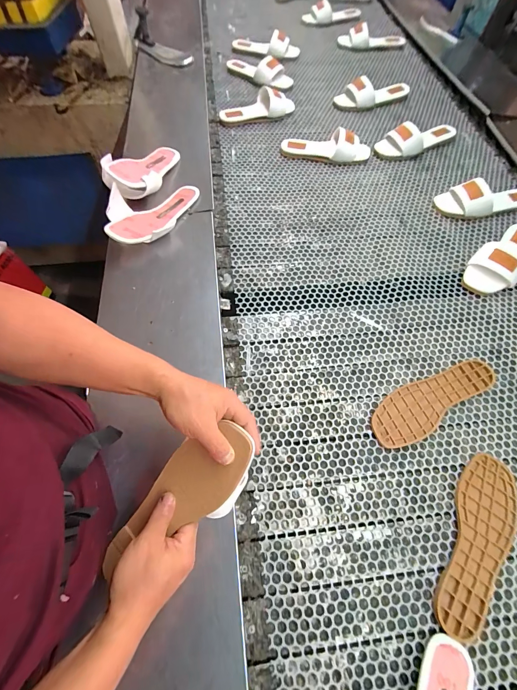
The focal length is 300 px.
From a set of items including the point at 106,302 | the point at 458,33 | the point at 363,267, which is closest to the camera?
the point at 106,302

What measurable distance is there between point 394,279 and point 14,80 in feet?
4.609

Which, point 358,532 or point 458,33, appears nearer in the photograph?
point 358,532

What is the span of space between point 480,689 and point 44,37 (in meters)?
1.658

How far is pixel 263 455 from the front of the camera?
0.506 metres

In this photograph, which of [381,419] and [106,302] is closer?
[381,419]

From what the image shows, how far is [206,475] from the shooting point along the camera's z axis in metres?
0.370

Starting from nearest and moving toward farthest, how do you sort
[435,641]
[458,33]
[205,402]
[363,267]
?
1. [205,402]
2. [435,641]
3. [363,267]
4. [458,33]

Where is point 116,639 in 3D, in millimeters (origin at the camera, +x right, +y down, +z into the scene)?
(-134, 278, 288)

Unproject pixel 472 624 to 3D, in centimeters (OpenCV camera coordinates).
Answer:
(28.7, 37.4, 40.7)

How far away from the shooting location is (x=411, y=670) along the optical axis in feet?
1.290

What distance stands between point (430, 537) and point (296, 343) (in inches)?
14.78

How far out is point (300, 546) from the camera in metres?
0.448

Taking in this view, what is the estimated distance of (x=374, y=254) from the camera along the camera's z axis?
28.40 inches

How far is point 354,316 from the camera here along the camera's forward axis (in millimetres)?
634

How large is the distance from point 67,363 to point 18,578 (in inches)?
7.38

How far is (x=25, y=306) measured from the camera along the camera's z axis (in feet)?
0.997

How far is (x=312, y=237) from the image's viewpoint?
29.25 inches

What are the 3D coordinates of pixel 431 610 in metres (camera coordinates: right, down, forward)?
(0.239, 0.366, 0.419)

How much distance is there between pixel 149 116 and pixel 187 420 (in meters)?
0.972

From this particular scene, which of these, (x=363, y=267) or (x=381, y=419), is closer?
(x=381, y=419)

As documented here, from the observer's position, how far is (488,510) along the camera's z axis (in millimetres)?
470

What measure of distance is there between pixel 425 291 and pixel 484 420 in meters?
0.279
